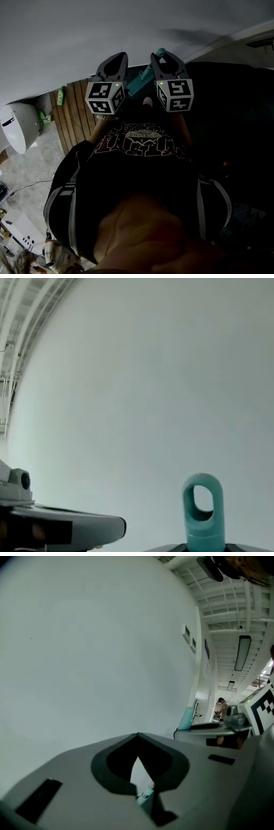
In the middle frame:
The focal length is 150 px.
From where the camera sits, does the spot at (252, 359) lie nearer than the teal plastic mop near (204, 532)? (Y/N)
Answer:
N.
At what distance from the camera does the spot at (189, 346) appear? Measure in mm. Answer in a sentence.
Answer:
Along the camera's viewing axis, the spot at (189, 346) is 265 mm out.
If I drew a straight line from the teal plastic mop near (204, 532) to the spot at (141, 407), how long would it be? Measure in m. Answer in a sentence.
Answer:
The teal plastic mop near (204, 532) and the spot at (141, 407) are 0.273 m apart.
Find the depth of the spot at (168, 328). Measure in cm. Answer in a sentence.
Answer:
The spot at (168, 328) is at a depth of 31.1 cm.
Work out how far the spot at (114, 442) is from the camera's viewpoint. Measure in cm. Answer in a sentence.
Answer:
Seen from the camera, the spot at (114, 442) lies at a depth of 37.3 cm.
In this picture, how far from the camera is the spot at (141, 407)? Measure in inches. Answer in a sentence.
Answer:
Relative to the camera, the spot at (141, 407) sits at a depth of 12.8 in.
